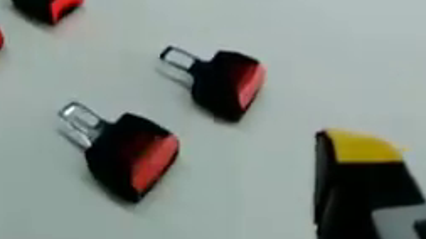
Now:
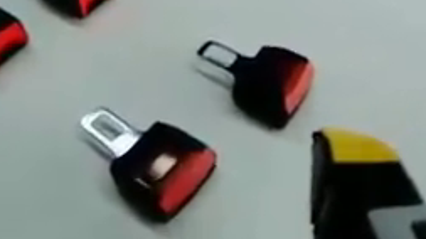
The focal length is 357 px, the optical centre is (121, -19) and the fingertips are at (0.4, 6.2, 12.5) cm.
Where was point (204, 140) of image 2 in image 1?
[168, 128]
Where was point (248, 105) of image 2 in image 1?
[205, 101]
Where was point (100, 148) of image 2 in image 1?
[75, 139]
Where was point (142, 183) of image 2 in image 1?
[114, 168]
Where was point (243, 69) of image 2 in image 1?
[200, 71]
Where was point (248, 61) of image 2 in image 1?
[205, 64]
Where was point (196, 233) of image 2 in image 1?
[164, 211]
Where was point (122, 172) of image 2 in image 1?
[95, 159]
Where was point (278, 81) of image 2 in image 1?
[232, 81]
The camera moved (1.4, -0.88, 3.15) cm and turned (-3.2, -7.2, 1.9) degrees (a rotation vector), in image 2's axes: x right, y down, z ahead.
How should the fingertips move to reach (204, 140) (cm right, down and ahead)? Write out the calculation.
Same point in image 1: (168, 128)
Lens distortion: too large to triangulate
Estimated depth ≈ 21.7 cm
Right of the camera ≈ 5.6 cm
Down from the camera ≈ 10.6 cm
From the fingertips = (right, down, depth) − fingertips = (5.6, 10.6, 21.7) − (0.4, 6.2, 12.5) = (5.2, 4.4, 9.2) cm
Is that point where the fingertips would close? no
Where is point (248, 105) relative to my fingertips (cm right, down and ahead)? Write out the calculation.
Same point in image 1: (205, 101)
Lens distortion: too large to triangulate
Estimated depth ≈ 22.6 cm
Right of the camera ≈ 8.8 cm
Down from the camera ≈ 8.6 cm
From the fingertips = (right, down, depth) − fingertips = (8.8, 8.6, 22.6) − (0.4, 6.2, 12.5) = (8.4, 2.4, 10.1) cm
Is that point where the fingertips would close? no
